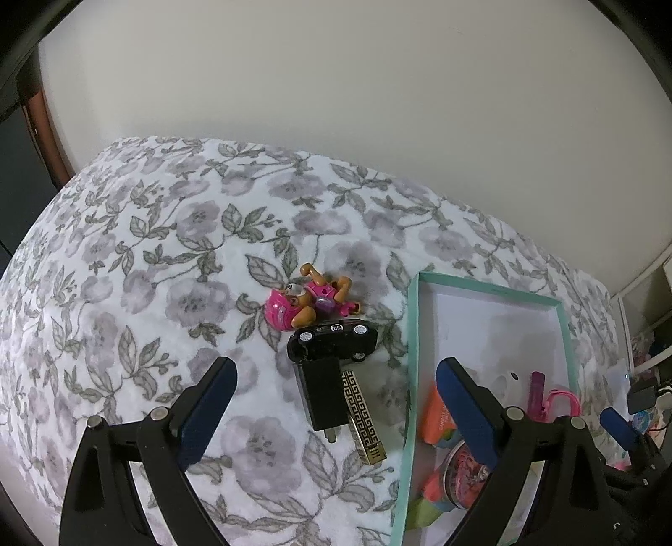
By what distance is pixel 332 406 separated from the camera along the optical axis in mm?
164

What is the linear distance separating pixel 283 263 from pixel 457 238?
223 millimetres

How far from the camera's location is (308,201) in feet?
1.024

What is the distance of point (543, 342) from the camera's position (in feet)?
0.795

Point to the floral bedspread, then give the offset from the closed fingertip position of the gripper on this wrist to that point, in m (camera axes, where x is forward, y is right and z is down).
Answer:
[139,269], offset (0.108, -0.229, -0.057)

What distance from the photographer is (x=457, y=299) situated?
259mm

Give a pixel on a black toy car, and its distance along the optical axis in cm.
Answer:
[334,338], 19.8 cm

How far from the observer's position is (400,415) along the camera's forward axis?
0.650ft

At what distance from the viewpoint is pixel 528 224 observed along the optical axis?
338 millimetres

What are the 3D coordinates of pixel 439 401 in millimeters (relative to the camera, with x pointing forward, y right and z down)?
(186, 86, 93)

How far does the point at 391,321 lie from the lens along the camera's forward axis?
24.2cm

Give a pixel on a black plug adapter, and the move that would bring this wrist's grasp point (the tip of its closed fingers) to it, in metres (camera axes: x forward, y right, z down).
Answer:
(321, 395), offset (0.034, -0.009, 0.038)

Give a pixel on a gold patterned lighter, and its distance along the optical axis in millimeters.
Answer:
(361, 416), 179 millimeters

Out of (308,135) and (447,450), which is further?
(308,135)

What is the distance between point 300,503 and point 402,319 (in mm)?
193

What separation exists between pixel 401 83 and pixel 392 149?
107 mm

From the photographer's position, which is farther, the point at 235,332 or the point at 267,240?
the point at 267,240

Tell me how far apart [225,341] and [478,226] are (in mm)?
354

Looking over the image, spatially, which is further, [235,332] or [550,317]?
[550,317]

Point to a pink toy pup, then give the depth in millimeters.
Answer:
(309,300), 215 millimeters

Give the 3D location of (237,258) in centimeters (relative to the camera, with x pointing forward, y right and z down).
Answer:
(25.9, -10.4, -3.1)

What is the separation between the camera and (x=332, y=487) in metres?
0.162
